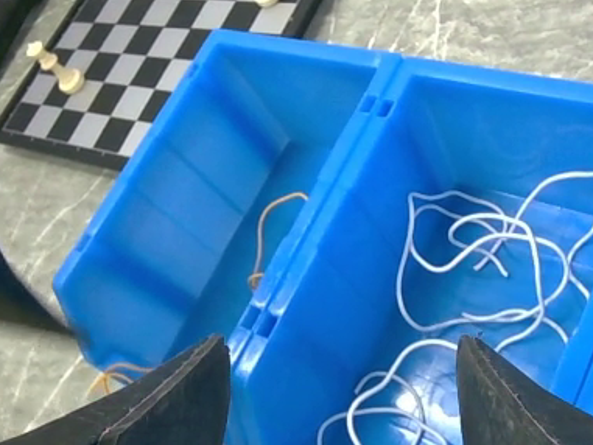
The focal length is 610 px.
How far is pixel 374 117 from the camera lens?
1.122ft

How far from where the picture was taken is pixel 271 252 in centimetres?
46.9

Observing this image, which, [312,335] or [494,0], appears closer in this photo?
[312,335]

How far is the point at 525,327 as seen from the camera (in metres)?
0.354

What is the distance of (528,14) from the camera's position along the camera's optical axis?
47.3 centimetres

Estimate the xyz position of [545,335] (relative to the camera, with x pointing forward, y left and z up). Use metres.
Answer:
(0.346, -0.148, -0.067)

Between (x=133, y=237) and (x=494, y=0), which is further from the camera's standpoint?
(x=494, y=0)

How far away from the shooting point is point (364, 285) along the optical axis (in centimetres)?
36.1

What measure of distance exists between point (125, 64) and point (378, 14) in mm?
256

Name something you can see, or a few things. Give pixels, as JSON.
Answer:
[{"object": "thin yellow cable", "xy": [260, 240]}]

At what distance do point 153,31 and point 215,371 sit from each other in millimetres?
565

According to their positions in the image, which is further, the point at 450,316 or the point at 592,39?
the point at 592,39

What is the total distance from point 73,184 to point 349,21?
0.302m

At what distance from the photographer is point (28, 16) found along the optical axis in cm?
80.1

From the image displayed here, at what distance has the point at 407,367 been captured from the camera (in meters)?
0.377

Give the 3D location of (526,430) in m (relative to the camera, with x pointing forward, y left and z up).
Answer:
(0.082, -0.033, -0.030)

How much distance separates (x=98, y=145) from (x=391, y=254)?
33.5 cm

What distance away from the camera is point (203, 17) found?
614mm
